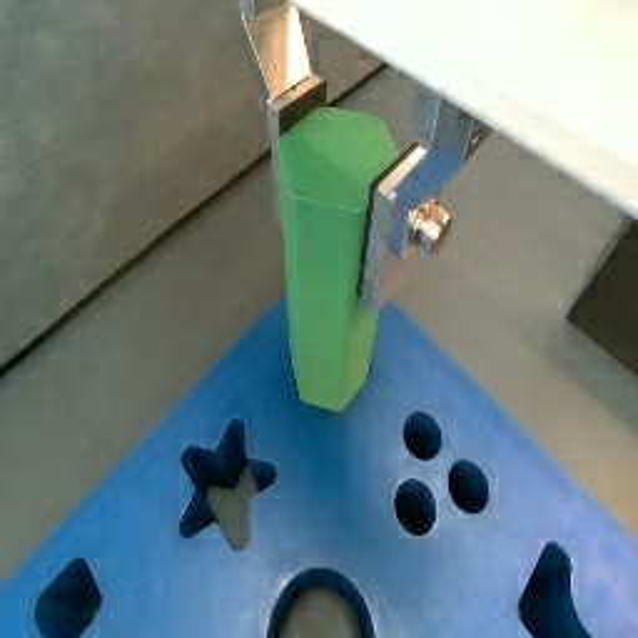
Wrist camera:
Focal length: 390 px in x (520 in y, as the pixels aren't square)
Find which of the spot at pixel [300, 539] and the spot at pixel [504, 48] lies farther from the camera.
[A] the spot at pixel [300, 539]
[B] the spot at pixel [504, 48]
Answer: [A] the spot at pixel [300, 539]
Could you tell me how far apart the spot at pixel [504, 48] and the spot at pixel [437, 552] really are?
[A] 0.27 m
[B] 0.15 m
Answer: [B] 0.15 m
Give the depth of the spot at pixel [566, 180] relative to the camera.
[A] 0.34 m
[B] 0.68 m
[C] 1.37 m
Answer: [A] 0.34 m
